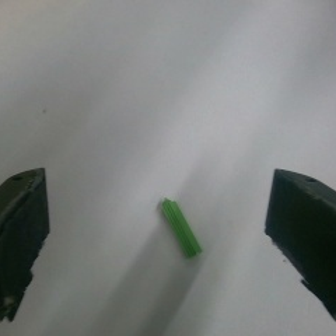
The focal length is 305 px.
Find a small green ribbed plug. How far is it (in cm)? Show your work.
Location: (181, 229)
Endpoints: (165, 199), (195, 255)
Span in the image = √((195 - 165)² + (255 - 199)²) = 64 px
Actual span ≈ 2.6 cm
Distance = focal length · actual span / span in the image = 305 · 2.6 / 64 = 12.4 cm
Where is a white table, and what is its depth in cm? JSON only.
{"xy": [129, 91], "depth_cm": 15.5}
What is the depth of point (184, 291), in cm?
12.6
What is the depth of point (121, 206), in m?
0.135
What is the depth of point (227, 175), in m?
0.145
